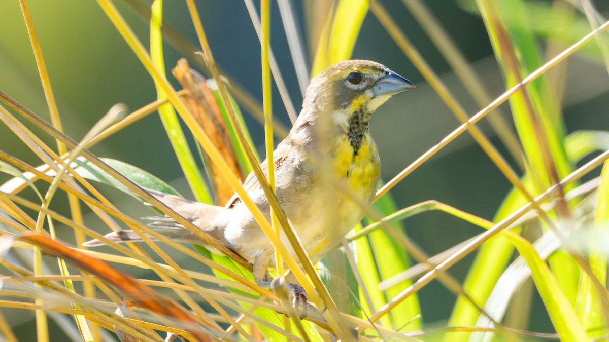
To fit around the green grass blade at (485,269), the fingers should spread 10mm.
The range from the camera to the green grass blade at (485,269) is 314mm.
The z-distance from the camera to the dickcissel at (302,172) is 345mm.
